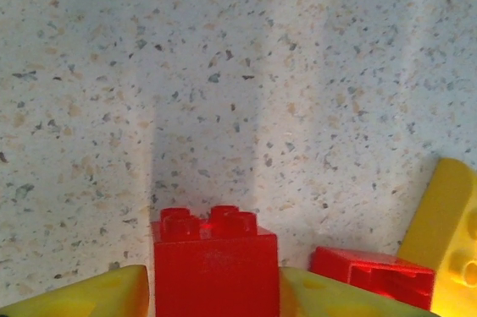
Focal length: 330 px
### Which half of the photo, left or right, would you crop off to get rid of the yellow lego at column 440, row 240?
right

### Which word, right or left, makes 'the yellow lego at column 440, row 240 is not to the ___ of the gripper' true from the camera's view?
left

